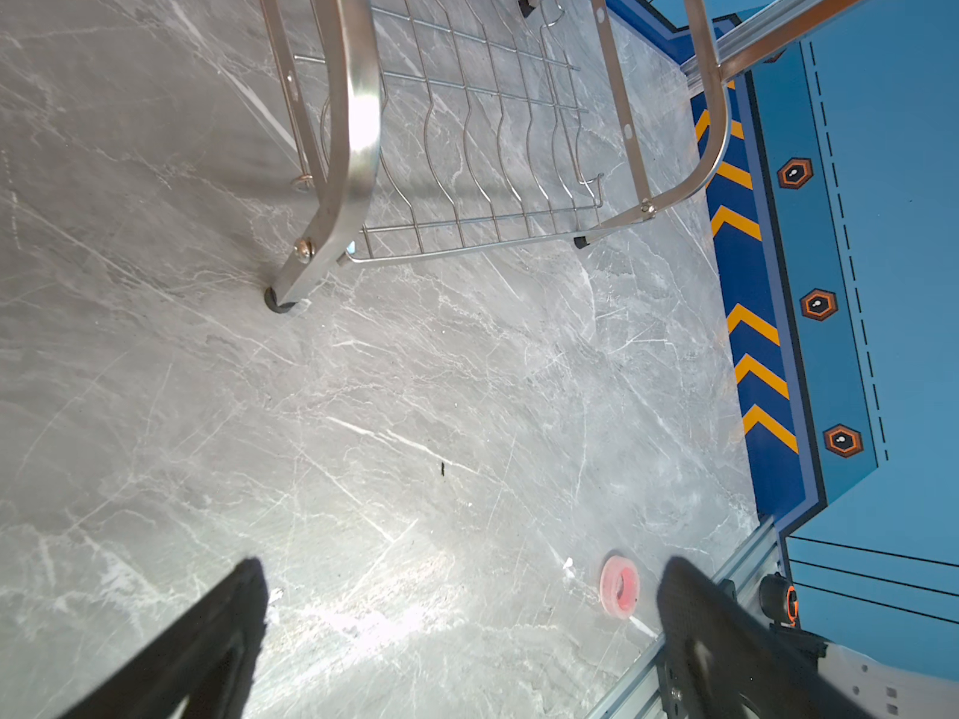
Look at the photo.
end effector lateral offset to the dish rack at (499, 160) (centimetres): right 3.5
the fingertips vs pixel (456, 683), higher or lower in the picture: higher
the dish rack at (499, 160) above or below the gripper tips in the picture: above
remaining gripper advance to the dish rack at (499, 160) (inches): 13.3
